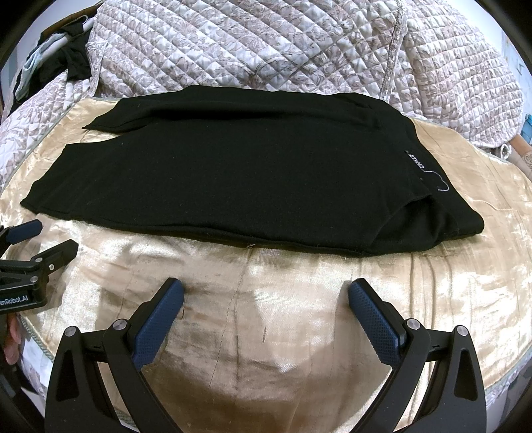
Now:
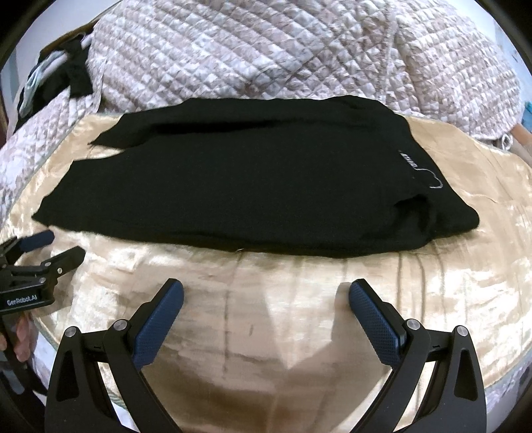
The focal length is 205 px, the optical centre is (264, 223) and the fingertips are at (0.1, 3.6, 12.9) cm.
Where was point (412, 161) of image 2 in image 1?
[419, 163]
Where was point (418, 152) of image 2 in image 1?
[423, 154]
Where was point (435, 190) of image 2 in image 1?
[443, 193]
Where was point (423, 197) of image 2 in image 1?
[432, 199]
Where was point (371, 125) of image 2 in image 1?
[375, 124]
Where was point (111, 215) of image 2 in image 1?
[105, 203]
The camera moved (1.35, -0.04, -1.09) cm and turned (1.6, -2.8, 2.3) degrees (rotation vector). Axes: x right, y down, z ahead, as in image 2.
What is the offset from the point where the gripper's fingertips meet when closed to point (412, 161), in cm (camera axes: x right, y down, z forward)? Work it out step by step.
Same point in image 1: (419, 163)
Lens distortion: too large to triangulate
Estimated depth ≈ 18.3 cm
Right of the camera ≈ 17.0 cm
Down from the camera ≈ -7.1 cm
From the fingertips = (right, down, depth) - fingertips = (17.0, -7.1, 18.3) - (0.1, 3.6, 12.9) = (16.9, -10.7, 5.4) cm
Would the fingertips close on that exact spot? no
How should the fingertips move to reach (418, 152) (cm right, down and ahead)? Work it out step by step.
Same point in image 1: (423, 154)
Lens distortion: too large to triangulate
Estimated depth ≈ 19.7 cm
Right of the camera ≈ 19.8 cm
Down from the camera ≈ -9.2 cm
From the fingertips = (right, down, depth) - fingertips = (19.8, -9.2, 19.7) - (0.1, 3.6, 12.9) = (19.7, -12.8, 6.8) cm
Would the fingertips close on that exact spot? no
